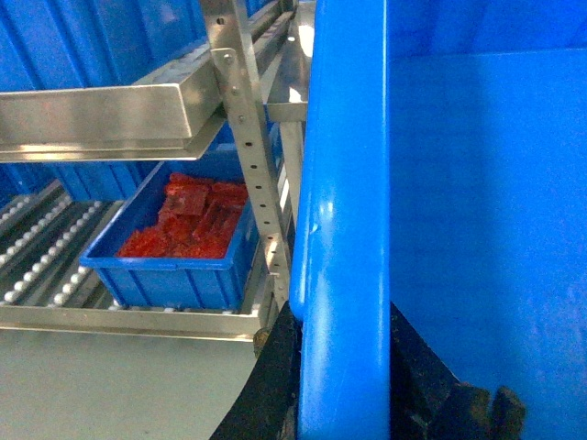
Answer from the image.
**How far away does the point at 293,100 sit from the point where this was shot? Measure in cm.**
65 centimetres.

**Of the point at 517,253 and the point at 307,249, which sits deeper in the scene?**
The point at 517,253.

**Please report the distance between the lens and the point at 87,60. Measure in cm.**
46 centimetres.

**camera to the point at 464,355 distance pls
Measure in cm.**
20 centimetres.

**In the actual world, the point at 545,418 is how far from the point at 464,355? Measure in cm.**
4 centimetres.

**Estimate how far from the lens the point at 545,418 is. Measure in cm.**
18 centimetres.

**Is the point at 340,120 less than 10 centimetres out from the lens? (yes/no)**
Yes.

